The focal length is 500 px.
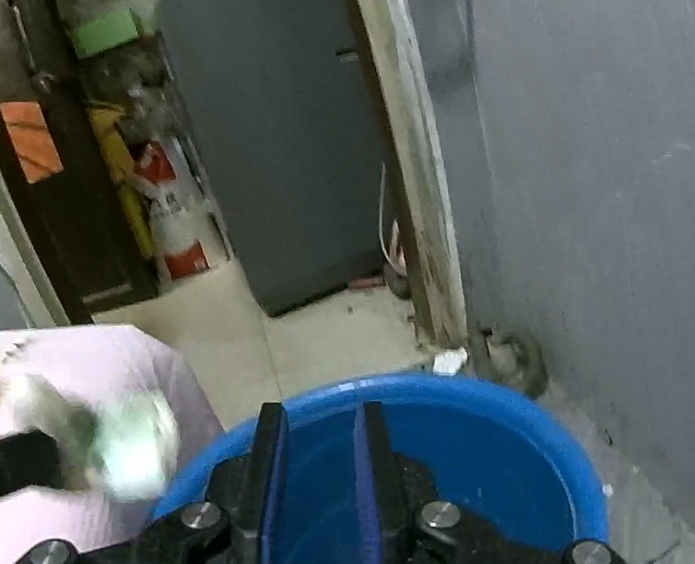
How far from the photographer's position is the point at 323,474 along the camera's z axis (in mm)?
374

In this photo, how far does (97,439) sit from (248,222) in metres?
1.04

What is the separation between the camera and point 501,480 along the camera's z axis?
31.2 centimetres

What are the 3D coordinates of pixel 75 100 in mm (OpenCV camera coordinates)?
(-860, -591, 1331)

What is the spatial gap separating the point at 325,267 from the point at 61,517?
1.08 meters

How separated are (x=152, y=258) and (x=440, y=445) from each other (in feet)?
4.99

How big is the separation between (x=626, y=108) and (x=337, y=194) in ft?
2.64

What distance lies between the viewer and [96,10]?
5.212ft

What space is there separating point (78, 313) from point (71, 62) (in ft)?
3.37

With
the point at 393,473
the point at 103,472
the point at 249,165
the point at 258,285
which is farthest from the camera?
the point at 258,285

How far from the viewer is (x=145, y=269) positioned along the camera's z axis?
1.61 meters

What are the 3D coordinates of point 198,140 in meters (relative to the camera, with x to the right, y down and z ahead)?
(-0.330, -0.321, 1.043)

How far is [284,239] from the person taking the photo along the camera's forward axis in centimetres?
121.2

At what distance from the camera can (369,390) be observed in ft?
1.18

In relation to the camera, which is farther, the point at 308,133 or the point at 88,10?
the point at 88,10

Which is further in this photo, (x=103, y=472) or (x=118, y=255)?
(x=118, y=255)

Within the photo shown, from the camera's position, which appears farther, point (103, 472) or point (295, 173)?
point (295, 173)

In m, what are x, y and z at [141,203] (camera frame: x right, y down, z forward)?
(-0.712, -0.277, 1.594)

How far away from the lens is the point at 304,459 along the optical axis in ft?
1.19

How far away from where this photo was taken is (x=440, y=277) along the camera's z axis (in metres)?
0.94

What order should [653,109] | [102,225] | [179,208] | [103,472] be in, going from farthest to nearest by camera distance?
[179,208], [102,225], [653,109], [103,472]

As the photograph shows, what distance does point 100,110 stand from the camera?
4.653 feet

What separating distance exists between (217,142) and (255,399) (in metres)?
0.58
